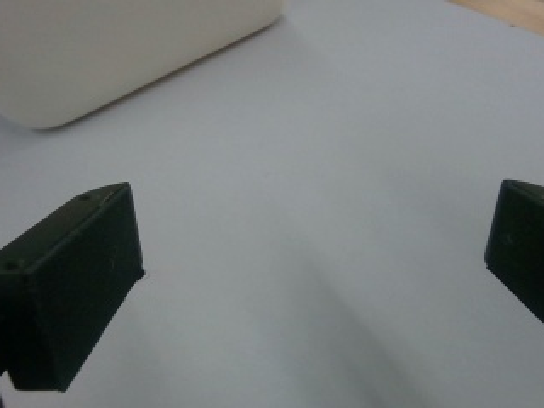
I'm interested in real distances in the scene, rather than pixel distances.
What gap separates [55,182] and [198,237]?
107 mm

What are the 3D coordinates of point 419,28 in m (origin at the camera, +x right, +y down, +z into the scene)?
(0.125, -0.150, 0.308)

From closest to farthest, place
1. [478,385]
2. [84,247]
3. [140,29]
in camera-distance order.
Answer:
[84,247] < [478,385] < [140,29]

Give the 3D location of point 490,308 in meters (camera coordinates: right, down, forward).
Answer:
(0.095, 0.046, 0.157)

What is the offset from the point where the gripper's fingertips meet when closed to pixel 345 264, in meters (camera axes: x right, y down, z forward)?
(0.023, 0.023, 0.067)

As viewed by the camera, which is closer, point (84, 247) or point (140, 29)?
point (84, 247)

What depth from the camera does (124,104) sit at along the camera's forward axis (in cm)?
27.8

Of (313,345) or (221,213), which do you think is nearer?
(313,345)

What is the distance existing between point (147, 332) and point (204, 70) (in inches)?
8.24

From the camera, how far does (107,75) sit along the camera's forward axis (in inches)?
10.24

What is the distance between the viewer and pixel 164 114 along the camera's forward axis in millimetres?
266

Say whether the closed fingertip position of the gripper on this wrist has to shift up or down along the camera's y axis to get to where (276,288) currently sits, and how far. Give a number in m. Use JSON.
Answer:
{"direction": "down", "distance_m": 0.033}

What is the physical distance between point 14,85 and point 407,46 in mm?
279

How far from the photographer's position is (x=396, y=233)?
186 millimetres

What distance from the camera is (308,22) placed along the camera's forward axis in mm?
332

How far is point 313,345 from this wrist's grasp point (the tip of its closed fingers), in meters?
0.07

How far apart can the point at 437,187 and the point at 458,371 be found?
97 mm

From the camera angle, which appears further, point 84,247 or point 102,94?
point 102,94

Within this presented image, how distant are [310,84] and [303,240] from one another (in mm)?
137

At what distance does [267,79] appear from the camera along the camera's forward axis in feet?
0.93

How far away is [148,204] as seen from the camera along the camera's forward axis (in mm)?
216

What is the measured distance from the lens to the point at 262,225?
0.20m

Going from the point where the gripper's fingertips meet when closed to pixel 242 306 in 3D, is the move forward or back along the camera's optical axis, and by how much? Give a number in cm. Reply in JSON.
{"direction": "forward", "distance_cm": 5.9}

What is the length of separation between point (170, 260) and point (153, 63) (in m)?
0.16

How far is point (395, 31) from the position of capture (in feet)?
1.01

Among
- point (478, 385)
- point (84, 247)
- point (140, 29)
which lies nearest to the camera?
point (84, 247)

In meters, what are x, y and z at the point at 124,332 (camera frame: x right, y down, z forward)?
(-0.067, 0.058, 0.170)
